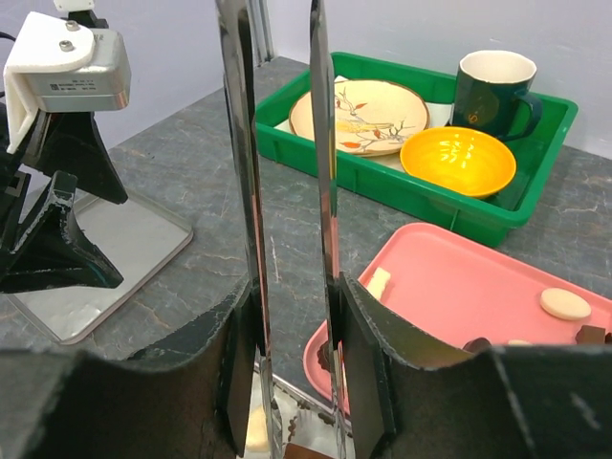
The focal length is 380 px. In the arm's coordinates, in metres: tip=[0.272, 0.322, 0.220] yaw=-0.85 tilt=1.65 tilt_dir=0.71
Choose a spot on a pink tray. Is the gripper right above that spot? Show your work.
Pink tray: at (457, 289)
Where the gripper would land: (321, 428)
Offset right in the picture: about 0.139 m
Offset up in the picture: about 0.126 m
Picture right, in the arm's axes = (cos(yaw), sin(yaw)) = (cos(-0.85), sin(-0.85)) = (0.660, -0.751)
Picture up, in the arm's axes = (-sin(yaw), cos(yaw)) = (0.751, 0.660)
Move = offset right * picture right + offset up * picture up = 0.139 * (0.660, -0.751) + 0.126 * (0.751, 0.660) = (0.186, -0.021) m
New position = tip + move = (0.272, 0.322) + (0.186, -0.021) = (0.458, 0.301) m
Length of the move = sqrt(0.186^2 + (-0.021)^2) = 0.187 m
Lined up (within 0.02 m)? 0.187 >= 0.02, so no
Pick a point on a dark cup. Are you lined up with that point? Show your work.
Dark cup: at (483, 99)
Where the gripper would land: (321, 428)
Offset right in the picture: about 0.207 m
Offset up in the picture: about 0.321 m
Picture right, in the arm's axes = (cos(yaw), sin(yaw)) = (cos(-0.85), sin(-0.85)) = (0.660, -0.751)
Picture up, in the arm's axes = (-sin(yaw), cos(yaw)) = (0.751, 0.660)
Move = offset right * picture right + offset up * picture up = 0.207 * (0.660, -0.751) + 0.321 * (0.751, 0.660) = (0.378, 0.056) m
New position = tip + move = (0.272, 0.322) + (0.378, 0.056) = (0.650, 0.378) m
Length of the move = sqrt(0.378^2 + 0.056^2) = 0.382 m
Lined up (within 0.02 m)? 0.382 >= 0.02, so no
